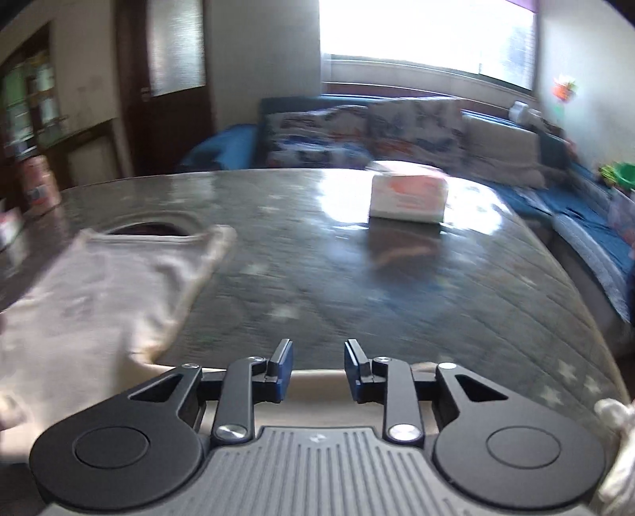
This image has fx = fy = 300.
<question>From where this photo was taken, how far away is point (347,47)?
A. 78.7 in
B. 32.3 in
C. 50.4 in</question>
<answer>A</answer>
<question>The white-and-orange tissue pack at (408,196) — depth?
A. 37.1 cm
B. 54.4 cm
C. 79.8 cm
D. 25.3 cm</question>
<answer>A</answer>
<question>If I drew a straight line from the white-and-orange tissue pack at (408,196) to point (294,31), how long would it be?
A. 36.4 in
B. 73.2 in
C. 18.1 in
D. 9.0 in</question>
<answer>B</answer>
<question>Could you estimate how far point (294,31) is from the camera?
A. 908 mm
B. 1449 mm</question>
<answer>B</answer>
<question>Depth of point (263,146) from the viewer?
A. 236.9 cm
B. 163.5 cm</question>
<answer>B</answer>
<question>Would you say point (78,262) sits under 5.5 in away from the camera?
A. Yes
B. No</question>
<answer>B</answer>
